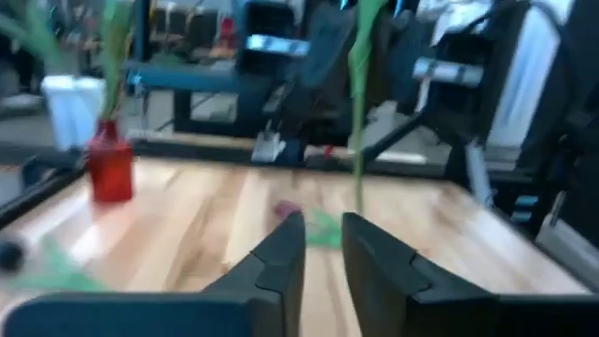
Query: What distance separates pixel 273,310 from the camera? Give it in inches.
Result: about 1.8 inches
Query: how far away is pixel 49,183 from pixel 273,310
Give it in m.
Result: about 0.566 meters
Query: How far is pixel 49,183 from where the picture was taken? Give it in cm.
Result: about 47.3 centimeters
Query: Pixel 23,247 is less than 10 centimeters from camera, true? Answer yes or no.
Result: no
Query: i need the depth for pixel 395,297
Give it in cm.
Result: about 6.2 centimeters
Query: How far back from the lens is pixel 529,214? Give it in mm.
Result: about 732 millimeters
